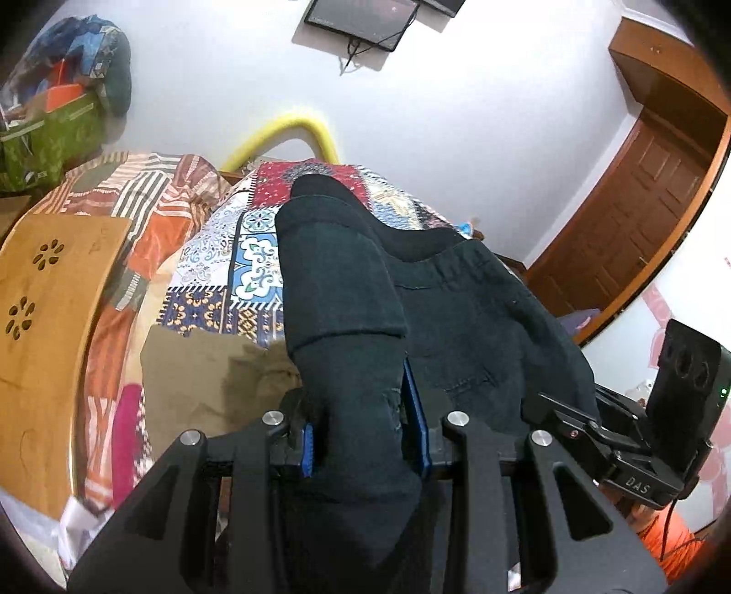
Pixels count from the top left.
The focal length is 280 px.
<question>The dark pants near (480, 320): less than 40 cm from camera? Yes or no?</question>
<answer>Yes</answer>
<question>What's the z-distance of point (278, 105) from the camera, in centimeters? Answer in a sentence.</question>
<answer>The camera sees point (278, 105) at a depth of 97.2 cm.</answer>
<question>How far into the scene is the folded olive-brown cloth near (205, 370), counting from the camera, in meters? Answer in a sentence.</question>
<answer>The range from the camera to the folded olive-brown cloth near (205, 370) is 0.239 m.</answer>
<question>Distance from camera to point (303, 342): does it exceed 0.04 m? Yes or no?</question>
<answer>Yes</answer>
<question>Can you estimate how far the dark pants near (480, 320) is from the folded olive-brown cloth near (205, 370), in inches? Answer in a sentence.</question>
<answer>The distance separating the folded olive-brown cloth near (205, 370) and the dark pants near (480, 320) is roughly 9.9 in.</answer>
